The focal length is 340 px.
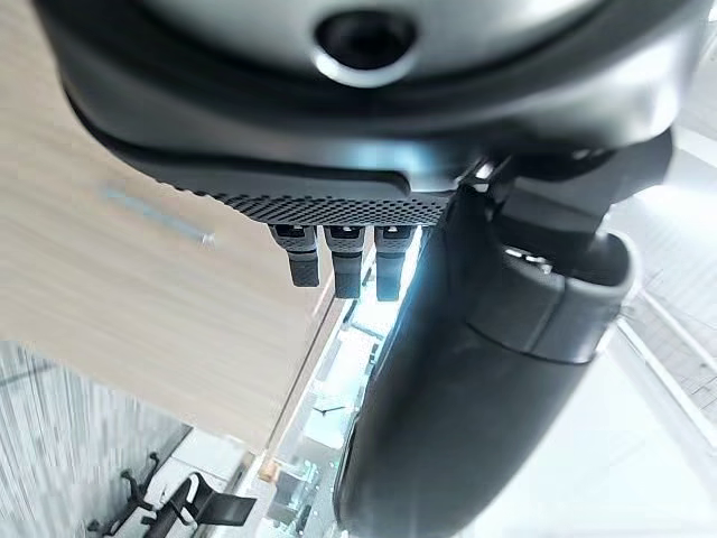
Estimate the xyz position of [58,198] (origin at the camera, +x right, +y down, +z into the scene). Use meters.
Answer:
(-0.452, -0.118, 0.487)

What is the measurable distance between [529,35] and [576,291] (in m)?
0.032

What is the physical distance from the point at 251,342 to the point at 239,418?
22.0 centimetres

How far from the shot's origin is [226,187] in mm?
70

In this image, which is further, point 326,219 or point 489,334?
point 326,219

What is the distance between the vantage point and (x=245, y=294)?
1.713ft

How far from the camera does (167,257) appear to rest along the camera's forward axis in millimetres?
510

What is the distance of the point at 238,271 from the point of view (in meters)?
0.502

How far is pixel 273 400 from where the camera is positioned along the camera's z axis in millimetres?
648

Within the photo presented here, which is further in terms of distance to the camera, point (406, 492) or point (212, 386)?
point (212, 386)

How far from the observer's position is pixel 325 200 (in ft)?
0.252

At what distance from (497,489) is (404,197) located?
0.190ft

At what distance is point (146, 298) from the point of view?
0.559 metres

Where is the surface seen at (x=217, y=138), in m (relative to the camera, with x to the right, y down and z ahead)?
(-0.025, -0.023, 0.055)

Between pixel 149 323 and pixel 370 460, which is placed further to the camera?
pixel 149 323

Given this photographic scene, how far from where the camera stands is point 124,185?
46.2 cm

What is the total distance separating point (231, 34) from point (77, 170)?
0.581m
